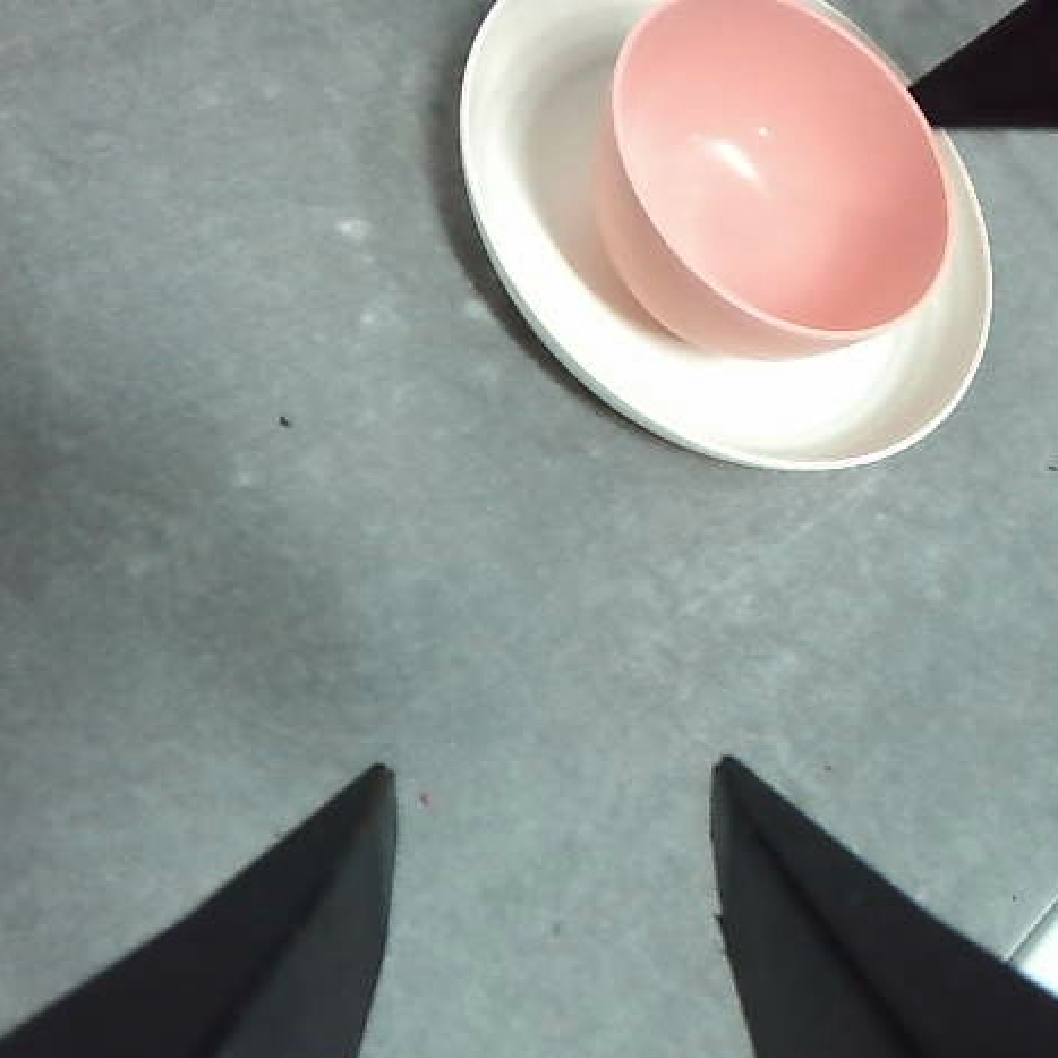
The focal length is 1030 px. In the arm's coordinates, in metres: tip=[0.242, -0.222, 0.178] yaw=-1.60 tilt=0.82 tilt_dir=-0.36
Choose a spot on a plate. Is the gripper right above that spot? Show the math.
Plate: pixel (723, 406)
Spot straight below the gripper: (362, 899)
Gap right in the picture ≈ 0.106 m
Gap up in the picture ≈ 0.156 m
Picture right, in the arm's axes = (cos(yaw), sin(yaw)) = (cos(-1.60), sin(-1.60)) = (-0.029, -1.000)
Picture up, in the arm's axes = (-sin(yaw), cos(yaw)) = (1.000, -0.029)
Move = gap right × picture right + gap up × picture up = 0.106 × (-0.029, -1.000) + 0.156 × (1.000, -0.029) = (0.153, -0.111) m
Goal = tip + move = (0.242, -0.222) + (0.153, -0.111) = (0.395, -0.333) m
Length of the move = √(0.153² + (-0.111)²) = 0.189 m
Lined up (within 0.02 m)? 0.189 ≥ 0.02, so no
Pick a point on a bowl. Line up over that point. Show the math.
Bowl: pixel (780, 171)
Spot straight below the gripper: (362, 899)
Gap right in the picture ≈ 0.129 m
Gap up in the picture ≈ 0.250 m
Picture right, in the arm's axes = (cos(yaw), sin(yaw)) = (cos(-1.60), sin(-1.60)) = (-0.029, -1.000)
Picture up, in the arm's axes = (-sin(yaw), cos(yaw)) = (1.000, -0.029)
Move = gap right × picture right + gap up × picture up = 0.129 × (-0.029, -1.000) + 0.250 × (1.000, -0.029) = (0.246, -0.136) m
Goal = tip + move = (0.242, -0.222) + (0.246, -0.136) = (0.488, -0.358) m
Length of the move = √(0.246² + (-0.136)²) = 0.281 m
Already lined up (within 0.02 m)? 0.281 ≥ 0.02, so no
